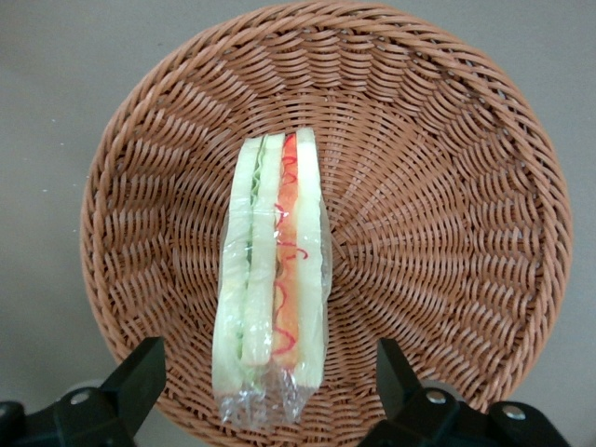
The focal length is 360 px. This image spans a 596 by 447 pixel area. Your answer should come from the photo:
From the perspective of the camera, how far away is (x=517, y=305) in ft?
0.730

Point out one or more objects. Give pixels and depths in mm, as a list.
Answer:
- basket weave (439, 233): 250 mm
- sandwich (271, 279): 169 mm

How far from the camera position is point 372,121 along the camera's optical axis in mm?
243

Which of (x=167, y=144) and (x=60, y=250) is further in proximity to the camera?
(x=60, y=250)

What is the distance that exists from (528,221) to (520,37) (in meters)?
0.125

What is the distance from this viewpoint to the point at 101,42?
0.251 m

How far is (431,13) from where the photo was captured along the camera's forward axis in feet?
0.780

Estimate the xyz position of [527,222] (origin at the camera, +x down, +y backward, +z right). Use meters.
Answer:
(-0.004, -0.214, 0.135)

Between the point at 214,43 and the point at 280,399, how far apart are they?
18.2cm

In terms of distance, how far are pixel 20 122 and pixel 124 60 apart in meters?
0.092

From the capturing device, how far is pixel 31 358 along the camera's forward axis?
0.987ft

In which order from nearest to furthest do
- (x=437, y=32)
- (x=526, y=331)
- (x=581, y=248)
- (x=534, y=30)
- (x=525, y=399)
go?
1. (x=437, y=32)
2. (x=526, y=331)
3. (x=534, y=30)
4. (x=581, y=248)
5. (x=525, y=399)

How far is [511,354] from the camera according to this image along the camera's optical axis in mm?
221

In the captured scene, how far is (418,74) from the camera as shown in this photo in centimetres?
20.9

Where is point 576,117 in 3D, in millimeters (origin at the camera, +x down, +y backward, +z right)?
(-76, -246, 189)

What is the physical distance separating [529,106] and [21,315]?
0.391m

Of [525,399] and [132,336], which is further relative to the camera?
[525,399]

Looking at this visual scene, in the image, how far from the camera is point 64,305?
0.290 m
